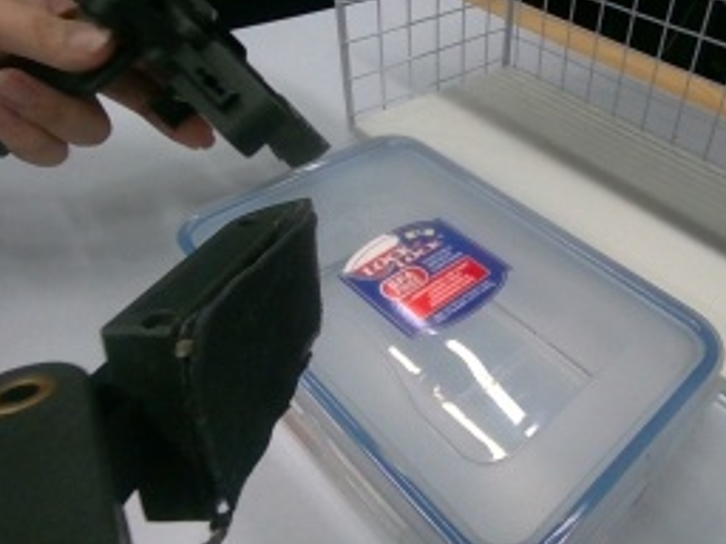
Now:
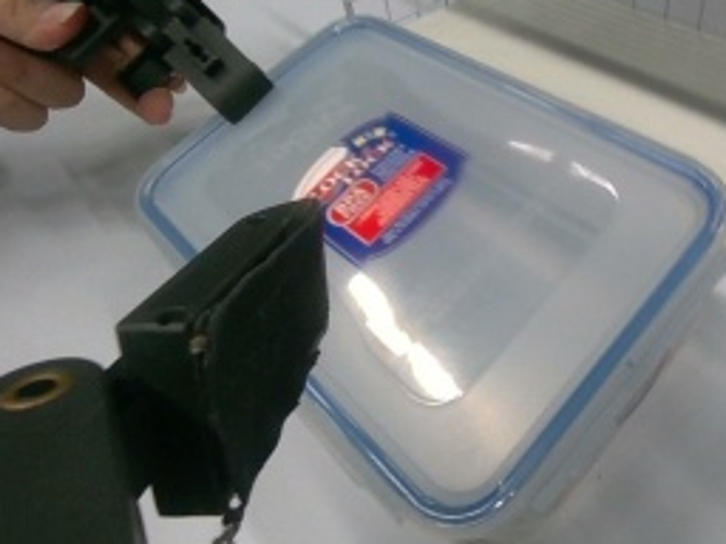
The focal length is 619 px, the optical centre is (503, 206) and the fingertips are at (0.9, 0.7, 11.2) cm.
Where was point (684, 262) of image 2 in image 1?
[688, 384]
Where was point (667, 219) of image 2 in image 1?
[673, 351]
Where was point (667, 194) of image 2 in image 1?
[672, 333]
